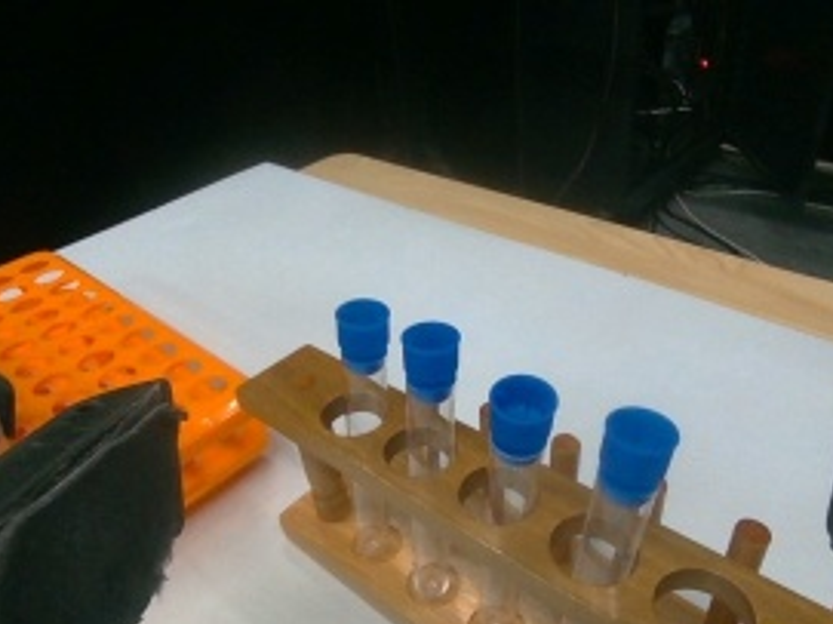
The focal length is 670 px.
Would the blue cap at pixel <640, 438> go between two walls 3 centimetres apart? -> yes
